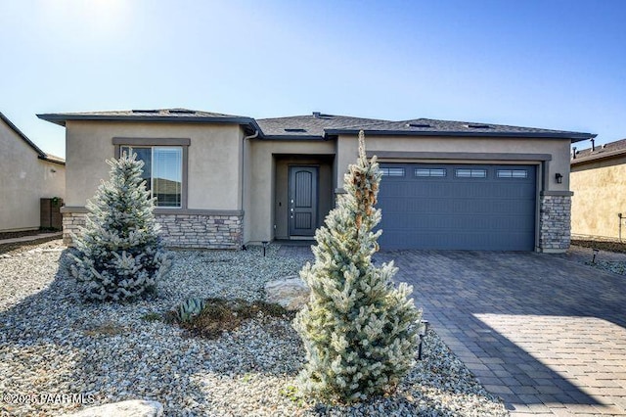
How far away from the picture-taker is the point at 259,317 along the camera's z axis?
4293mm

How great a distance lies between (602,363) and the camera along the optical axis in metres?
3.39

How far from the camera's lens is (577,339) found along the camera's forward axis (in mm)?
3967

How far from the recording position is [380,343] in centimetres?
244

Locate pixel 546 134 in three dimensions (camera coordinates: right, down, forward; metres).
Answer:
(6.29, -1.99, 9.66)

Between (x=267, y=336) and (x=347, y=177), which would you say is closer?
(x=347, y=177)

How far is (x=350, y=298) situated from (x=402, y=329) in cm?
43

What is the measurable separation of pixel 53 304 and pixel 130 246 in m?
1.20

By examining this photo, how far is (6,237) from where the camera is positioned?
11547 mm

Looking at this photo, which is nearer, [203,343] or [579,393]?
[579,393]

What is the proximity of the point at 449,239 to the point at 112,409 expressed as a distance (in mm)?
9614

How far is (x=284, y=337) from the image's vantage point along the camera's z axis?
3.81m

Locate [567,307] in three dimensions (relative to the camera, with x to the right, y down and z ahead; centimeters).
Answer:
(365, 142, 512)

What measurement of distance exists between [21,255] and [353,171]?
9.14m

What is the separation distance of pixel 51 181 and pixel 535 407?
18.3m

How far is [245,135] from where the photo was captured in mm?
10039

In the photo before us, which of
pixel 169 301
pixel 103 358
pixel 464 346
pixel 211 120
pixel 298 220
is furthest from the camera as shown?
pixel 298 220

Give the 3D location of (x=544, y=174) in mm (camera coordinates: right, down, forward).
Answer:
(6478, -945, 10031)

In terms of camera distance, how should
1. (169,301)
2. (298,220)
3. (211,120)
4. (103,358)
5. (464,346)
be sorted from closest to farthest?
(103,358)
(464,346)
(169,301)
(211,120)
(298,220)

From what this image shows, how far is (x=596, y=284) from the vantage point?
21.5ft

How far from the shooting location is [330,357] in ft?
7.93

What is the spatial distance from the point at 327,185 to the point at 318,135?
1.98 meters

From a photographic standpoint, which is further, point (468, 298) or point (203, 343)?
point (468, 298)
